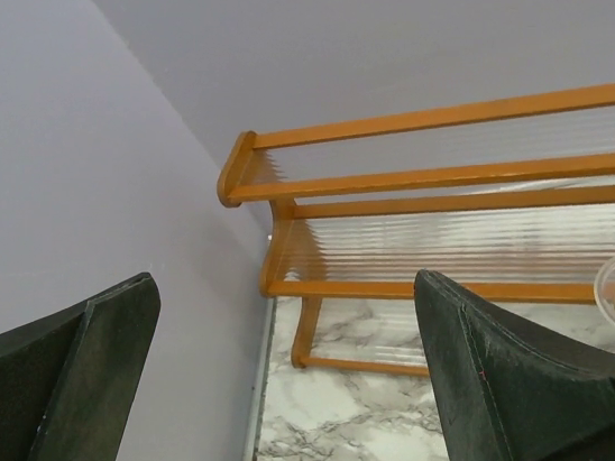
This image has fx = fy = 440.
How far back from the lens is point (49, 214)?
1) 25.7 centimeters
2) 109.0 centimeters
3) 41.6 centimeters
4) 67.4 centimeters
3)
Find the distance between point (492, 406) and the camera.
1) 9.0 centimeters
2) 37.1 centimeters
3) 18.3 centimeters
1)
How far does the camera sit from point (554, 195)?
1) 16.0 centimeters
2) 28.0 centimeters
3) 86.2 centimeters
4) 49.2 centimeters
4)
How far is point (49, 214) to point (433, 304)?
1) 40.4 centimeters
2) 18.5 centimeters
1)
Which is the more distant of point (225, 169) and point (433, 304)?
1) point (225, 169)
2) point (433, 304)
1)
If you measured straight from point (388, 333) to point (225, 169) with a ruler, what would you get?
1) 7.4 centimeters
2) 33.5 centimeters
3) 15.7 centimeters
2)
